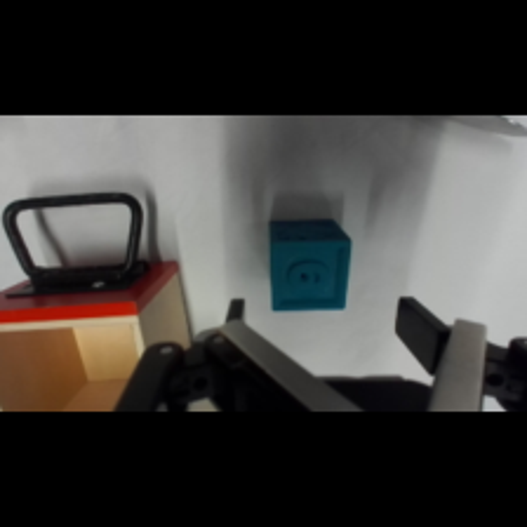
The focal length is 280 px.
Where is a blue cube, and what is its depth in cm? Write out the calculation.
Position in the image: (309, 264)
Opposite edges: (271, 264), (349, 264)
Size in pixels = 349 − 271 = 78 px
Actual size ≈ 5.2 cm
Distance from the camera = focal length × actual size ÷ size in pixels = 280 × 5.2 ÷ 78 = 18.7 cm
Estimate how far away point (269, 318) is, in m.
0.266
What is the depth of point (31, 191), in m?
0.223
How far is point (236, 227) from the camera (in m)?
0.233
